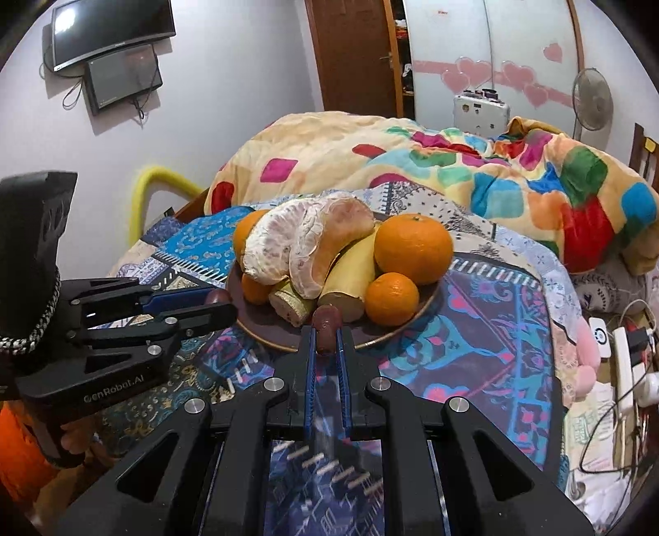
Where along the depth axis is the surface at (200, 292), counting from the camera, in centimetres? 16.5 cm
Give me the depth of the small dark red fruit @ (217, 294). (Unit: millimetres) 164 mm
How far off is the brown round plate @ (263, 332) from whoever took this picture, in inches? 7.1 in
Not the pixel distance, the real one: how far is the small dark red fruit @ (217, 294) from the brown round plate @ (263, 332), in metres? 0.044 m
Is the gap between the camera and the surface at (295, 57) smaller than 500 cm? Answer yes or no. yes
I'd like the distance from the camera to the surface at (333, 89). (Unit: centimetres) 215.3 cm
